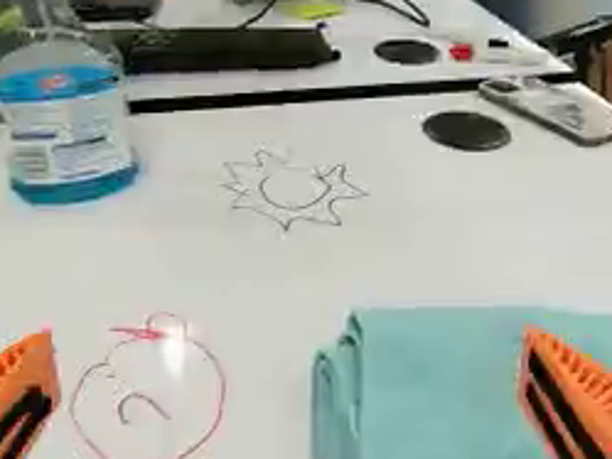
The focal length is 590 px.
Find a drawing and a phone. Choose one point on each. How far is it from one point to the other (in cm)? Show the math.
Drawing: pixel (146, 406), depth ≈ 33.6 cm
Phone: pixel (588, 121), depth ≈ 61.1 cm
Offset in the image plane ≈ 45.1 cm
Depth offset = 61.1 - 33.6 = 27.5 cm
Total distance = √(offset in the image plane² + depth offset²) = √(45.1² + 27.5²) = 52.8 cm
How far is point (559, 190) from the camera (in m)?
0.52
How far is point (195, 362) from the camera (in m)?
0.36
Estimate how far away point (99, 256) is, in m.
0.45
